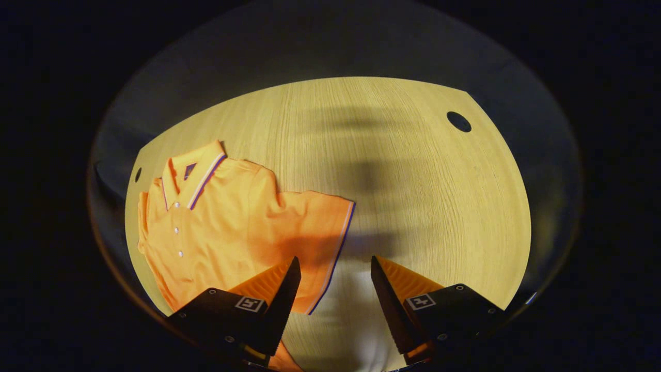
### Depth reading at the orange polo shirt at (226,227)? Tell me briefly.
About 0.170 meters.

### How far into the scene is the wooden table at (413,196), counting from the camera? Tell me briefly.
Its depth is about 0.175 meters.

### Does the camera see point (327,183) from a shorter distance than point (271,128)?
Yes.

### How far is point (250,244) from me, looking through this camera? Tell me briefly.
The camera is 0.165 meters from point (250,244).

### Calculate the distance from the orange polo shirt at (226,227) to the wooden table at (413,196). Tell me briefly.
0.225 meters

